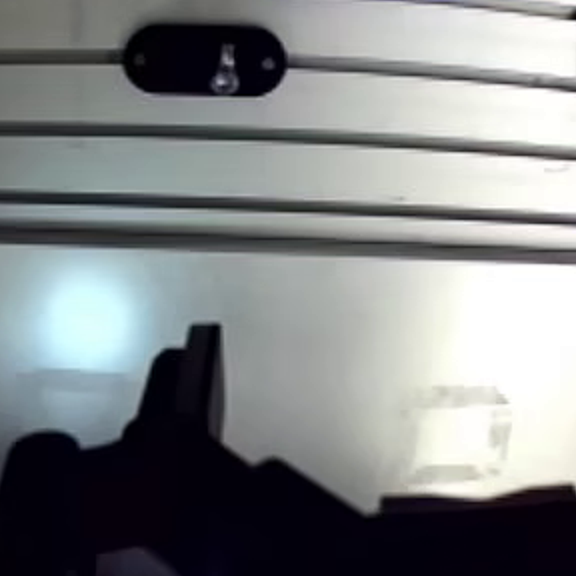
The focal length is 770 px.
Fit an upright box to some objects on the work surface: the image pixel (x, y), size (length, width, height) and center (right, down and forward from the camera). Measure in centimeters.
1. black oval plate: [159, 59]; [10.4, 4.4, 1.9]; [-5.3, -14.5, 46.9] cm

